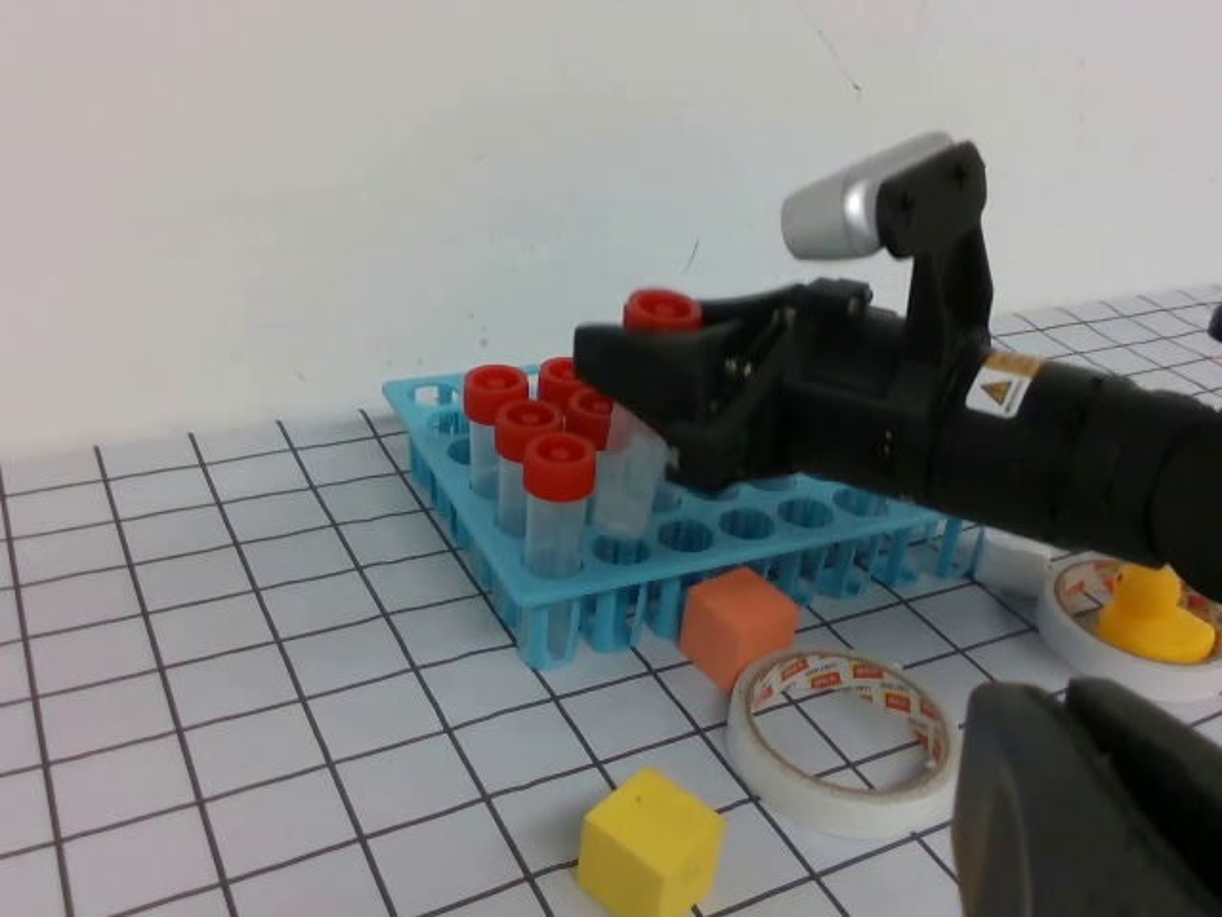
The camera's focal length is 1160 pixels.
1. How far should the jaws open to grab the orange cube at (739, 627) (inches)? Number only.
1.9
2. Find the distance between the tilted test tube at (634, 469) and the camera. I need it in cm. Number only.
46.9
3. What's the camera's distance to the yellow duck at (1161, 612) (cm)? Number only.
53.0
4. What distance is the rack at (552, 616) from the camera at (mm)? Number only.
488
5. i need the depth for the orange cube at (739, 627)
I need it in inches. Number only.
19.2
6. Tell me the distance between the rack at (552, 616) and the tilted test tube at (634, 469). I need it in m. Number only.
0.073
